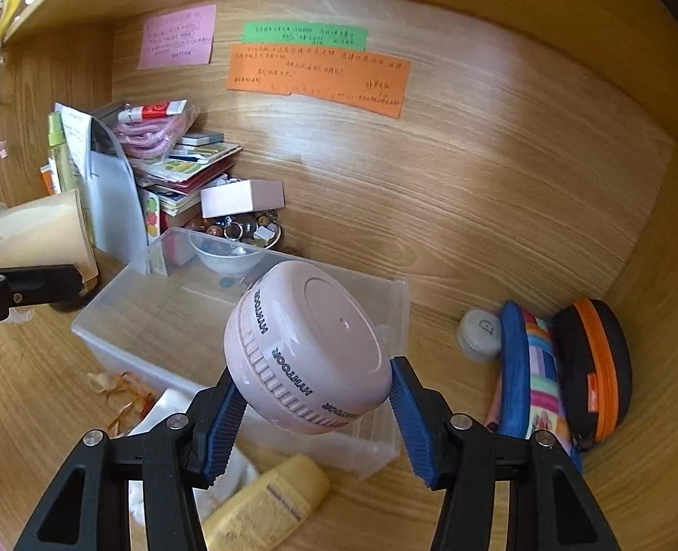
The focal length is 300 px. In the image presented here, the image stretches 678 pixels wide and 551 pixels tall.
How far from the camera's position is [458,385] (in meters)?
0.287

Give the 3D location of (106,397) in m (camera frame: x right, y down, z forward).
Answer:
(-0.206, 0.108, 0.192)

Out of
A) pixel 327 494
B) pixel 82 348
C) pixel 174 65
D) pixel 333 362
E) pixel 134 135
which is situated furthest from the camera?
pixel 174 65

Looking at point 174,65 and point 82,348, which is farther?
point 174,65

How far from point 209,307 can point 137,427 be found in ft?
0.581

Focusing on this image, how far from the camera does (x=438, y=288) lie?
355 mm

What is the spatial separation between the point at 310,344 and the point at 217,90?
361 mm

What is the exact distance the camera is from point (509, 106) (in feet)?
0.724

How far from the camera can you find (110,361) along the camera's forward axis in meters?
0.179

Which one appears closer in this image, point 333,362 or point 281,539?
point 333,362

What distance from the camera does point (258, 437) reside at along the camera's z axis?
0.649 feet

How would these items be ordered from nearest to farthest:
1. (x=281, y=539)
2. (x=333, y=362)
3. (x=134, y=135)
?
(x=333, y=362) → (x=281, y=539) → (x=134, y=135)

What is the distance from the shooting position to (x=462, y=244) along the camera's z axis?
1.039 feet

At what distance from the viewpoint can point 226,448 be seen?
0.076 m

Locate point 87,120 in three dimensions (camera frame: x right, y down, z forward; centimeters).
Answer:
(-21.8, -14.4, 16.8)

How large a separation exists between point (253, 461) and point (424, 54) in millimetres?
384

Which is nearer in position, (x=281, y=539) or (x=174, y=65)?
(x=281, y=539)

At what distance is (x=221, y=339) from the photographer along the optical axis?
27.7 cm

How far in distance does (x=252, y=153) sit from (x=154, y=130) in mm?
126

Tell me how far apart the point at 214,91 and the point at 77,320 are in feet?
0.994

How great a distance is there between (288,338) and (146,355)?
23.9 centimetres

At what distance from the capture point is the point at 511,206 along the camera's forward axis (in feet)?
0.897

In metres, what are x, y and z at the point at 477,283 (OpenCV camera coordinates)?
(0.167, 0.009, 0.333)
